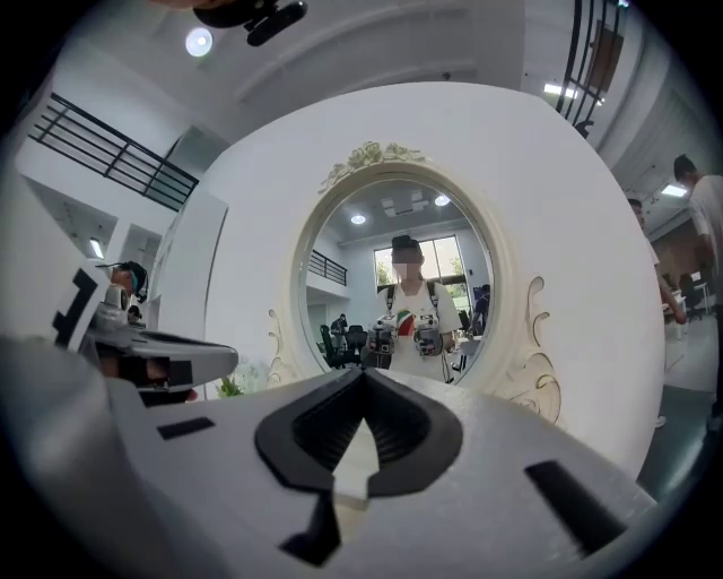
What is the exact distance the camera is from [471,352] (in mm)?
281

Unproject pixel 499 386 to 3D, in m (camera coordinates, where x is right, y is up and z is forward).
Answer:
(0.229, -0.170, 0.215)

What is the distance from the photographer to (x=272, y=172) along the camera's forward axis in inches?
26.15

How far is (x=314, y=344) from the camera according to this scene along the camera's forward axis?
407 millimetres

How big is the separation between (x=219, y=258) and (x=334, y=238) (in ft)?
2.449

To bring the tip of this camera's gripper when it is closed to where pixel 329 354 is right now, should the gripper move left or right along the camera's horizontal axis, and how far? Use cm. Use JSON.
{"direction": "left", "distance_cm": 7.6}

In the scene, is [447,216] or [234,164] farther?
[234,164]

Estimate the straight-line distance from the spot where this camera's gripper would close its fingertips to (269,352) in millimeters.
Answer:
416

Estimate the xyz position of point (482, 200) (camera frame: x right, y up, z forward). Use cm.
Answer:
(24.3, 17.1, 28.4)

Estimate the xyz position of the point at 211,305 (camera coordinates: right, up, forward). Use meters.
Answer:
(-0.757, -0.105, 0.679)

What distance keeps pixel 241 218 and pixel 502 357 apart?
1.092m

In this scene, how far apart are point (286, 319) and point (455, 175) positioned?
1.722 ft

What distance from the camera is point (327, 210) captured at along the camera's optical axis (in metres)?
0.469

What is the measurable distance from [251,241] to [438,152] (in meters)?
0.687

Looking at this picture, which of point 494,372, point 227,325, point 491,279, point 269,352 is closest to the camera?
point 494,372

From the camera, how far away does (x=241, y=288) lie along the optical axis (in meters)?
0.539

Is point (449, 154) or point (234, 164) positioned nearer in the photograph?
point (449, 154)

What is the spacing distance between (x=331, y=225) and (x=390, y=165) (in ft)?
0.754

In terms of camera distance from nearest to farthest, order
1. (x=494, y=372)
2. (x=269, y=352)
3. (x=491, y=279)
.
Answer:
(x=494, y=372), (x=491, y=279), (x=269, y=352)

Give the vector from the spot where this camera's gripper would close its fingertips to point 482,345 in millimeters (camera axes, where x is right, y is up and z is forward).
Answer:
(227, -59, 160)

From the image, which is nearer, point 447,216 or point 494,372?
point 494,372

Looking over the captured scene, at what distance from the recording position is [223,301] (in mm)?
627

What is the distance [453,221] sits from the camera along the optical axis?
351 millimetres

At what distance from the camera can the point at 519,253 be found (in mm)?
244

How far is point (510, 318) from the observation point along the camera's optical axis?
23.1 cm

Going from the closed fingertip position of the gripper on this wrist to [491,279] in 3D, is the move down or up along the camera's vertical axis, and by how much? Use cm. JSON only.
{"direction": "up", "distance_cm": 6.2}

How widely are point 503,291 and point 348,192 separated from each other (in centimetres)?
45.2
